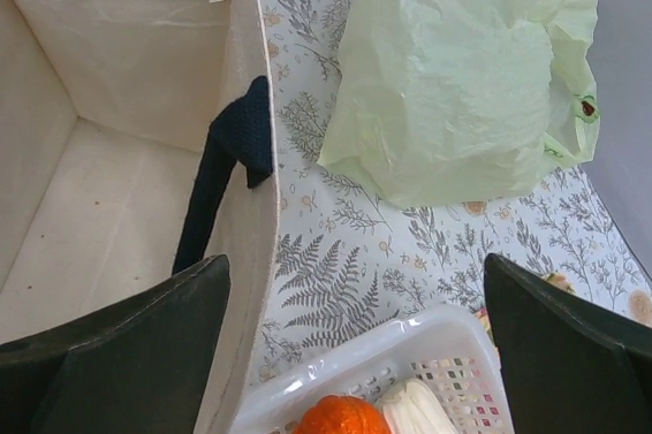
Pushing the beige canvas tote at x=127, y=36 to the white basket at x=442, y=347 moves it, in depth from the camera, farther
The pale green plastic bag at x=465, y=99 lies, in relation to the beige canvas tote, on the right side of it in the image.
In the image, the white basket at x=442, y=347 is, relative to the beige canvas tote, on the right.
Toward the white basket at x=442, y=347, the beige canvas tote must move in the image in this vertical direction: down.
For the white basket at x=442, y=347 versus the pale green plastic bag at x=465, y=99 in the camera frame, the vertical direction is down.
